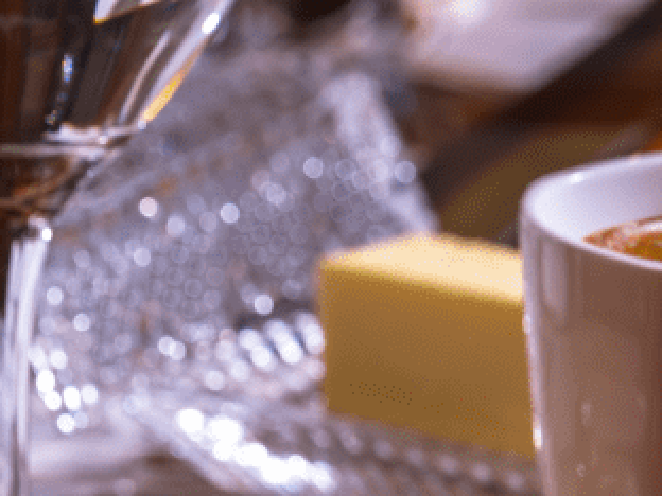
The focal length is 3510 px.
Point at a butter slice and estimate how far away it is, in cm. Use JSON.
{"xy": [429, 340], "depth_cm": 71.6}
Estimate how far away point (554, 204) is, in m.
0.609
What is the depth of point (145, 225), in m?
0.788
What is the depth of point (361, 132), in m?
0.862
